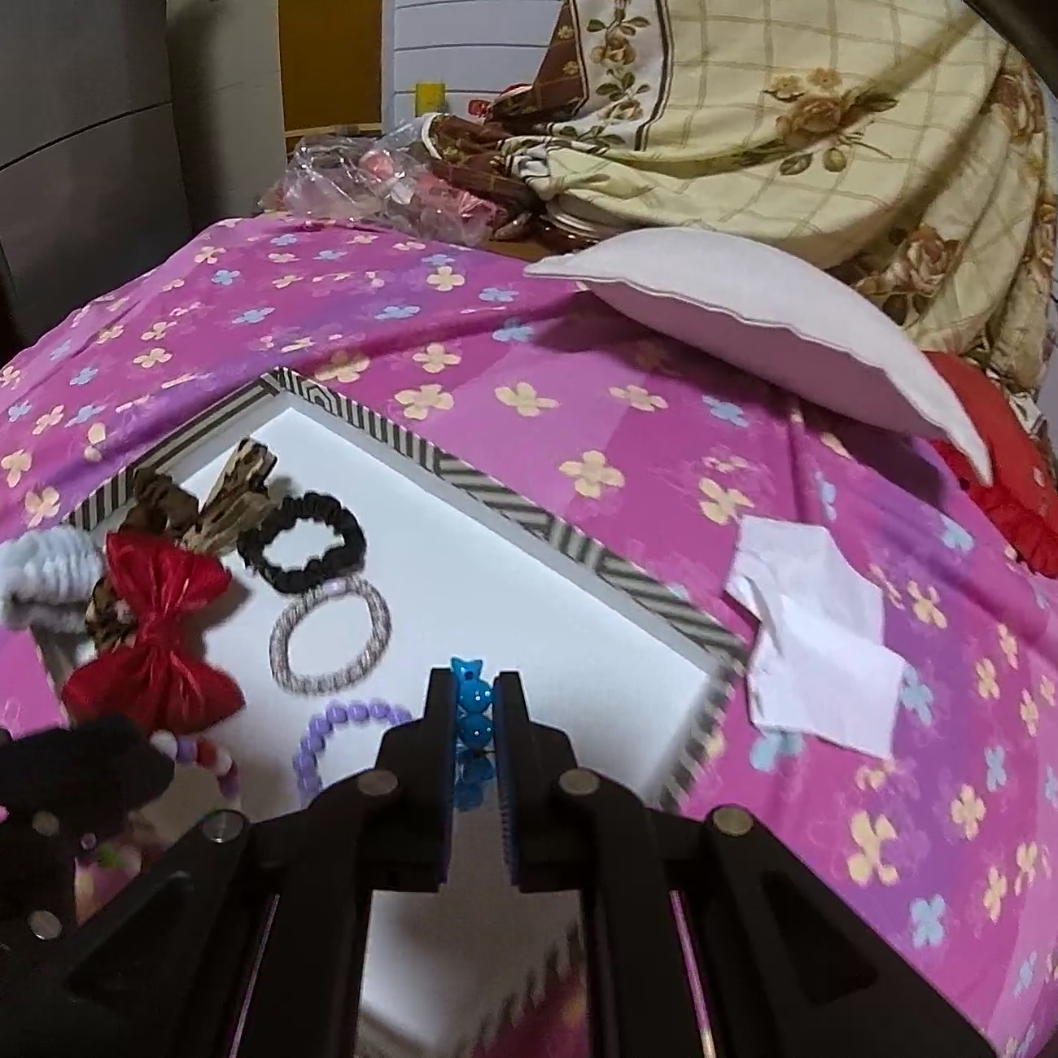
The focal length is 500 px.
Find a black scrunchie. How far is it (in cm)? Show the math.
Position in the image: (341, 560)
Edge pixels: (257, 573), (352, 514)
Size in pixels = √((352 - 257)² + (573 - 514)²) = 112 px
Real size ≈ 5.9 cm
Distance = focal length × real size / size in pixels = 500 × 5.9 / 112 = 26.3 cm
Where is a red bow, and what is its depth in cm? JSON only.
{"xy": [151, 681], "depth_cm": 18.8}
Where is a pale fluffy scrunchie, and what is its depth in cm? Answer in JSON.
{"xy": [38, 582], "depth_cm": 17.7}
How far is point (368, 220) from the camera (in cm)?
63.8
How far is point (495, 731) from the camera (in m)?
0.11
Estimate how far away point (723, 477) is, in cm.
31.3
